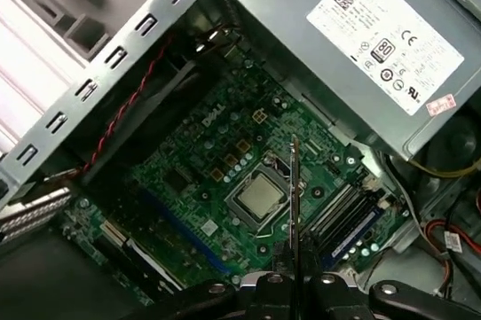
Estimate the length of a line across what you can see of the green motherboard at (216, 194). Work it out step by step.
Real size ≈ 17.9 cm
Endpoints: (153, 257), (305, 107)
Apparent size = sqrt((305 - 153)^2 + (257 - 107)^2) = 214 px
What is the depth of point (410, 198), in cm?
32.9
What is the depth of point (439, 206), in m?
0.337
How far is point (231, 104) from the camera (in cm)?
33.0
